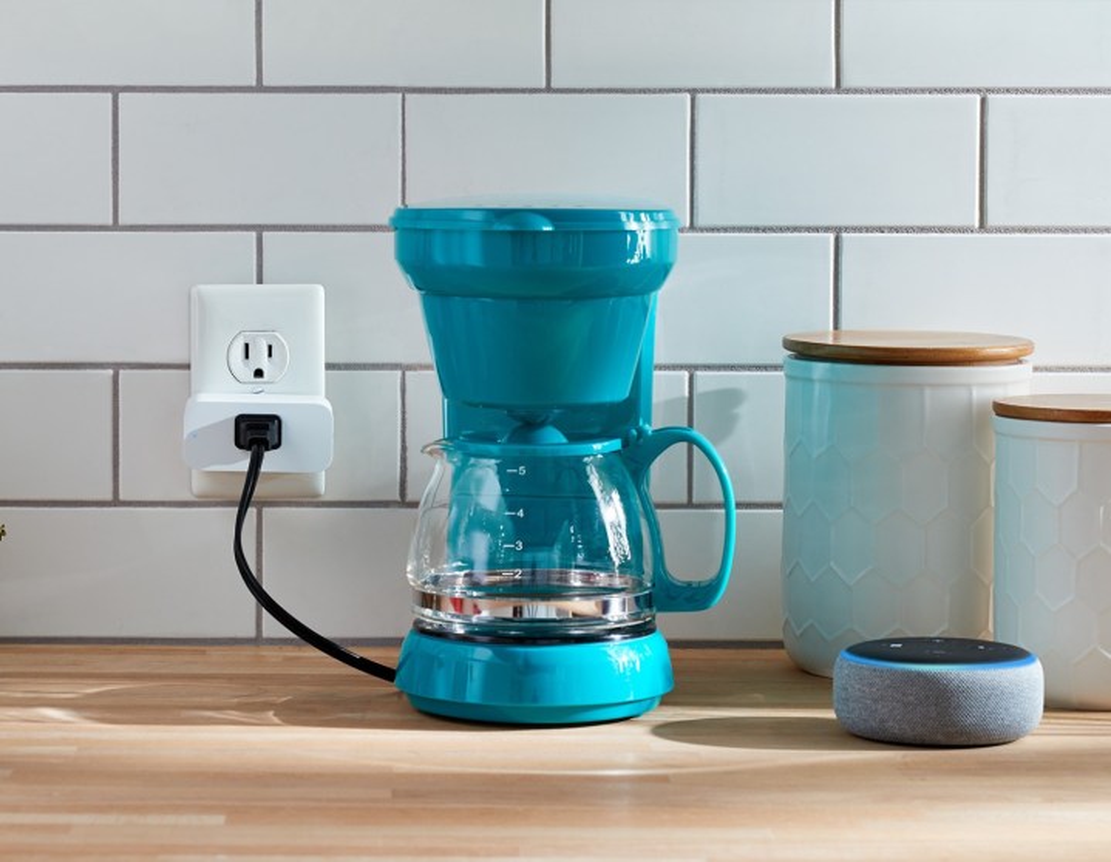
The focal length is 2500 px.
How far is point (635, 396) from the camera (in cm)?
127.8
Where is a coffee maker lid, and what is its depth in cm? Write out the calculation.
Pixel: (532, 217)
Edge pixels: (393, 217), (677, 217)
Span in the image = 677 - 393 = 284 px
Actual span ~ 13.5 cm
Distance = focal length * actual span / span in the image = 2500 * 13.5 / 284 = 118.8 cm
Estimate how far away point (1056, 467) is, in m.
1.226
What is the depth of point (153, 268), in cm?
137.3
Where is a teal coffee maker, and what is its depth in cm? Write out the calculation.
Pixel: (544, 467)
Edge pixels: (540, 212), (549, 722)
Span in the image = sqrt((549 - 540)**2 + (722 - 212)**2) = 510 px
Actual span ~ 24.9 cm
Distance = focal length * actual span / span in the image = 2500 * 24.9 / 510 = 122.1 cm
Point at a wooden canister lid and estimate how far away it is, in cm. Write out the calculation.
Pixel: (910, 348)
Edge pixels: (784, 345), (1031, 351)
Span in the image = sqrt((1031 - 784)**2 + (351 - 345)**2) = 247 px
Actual span ~ 12.6 cm
Distance = focal length * actual span / span in the image = 2500 * 12.6 / 247 = 127.5 cm
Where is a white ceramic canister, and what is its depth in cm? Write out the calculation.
Pixel: (890, 485)
Edge pixels: (832, 674), (918, 334)
Span in the image = sqrt((918 - 832)**2 + (674 - 334)**2) = 351 px
Actual span ~ 17.9 cm
Distance = focal length * actual span / span in the image = 2500 * 17.9 / 351 = 127.5 cm
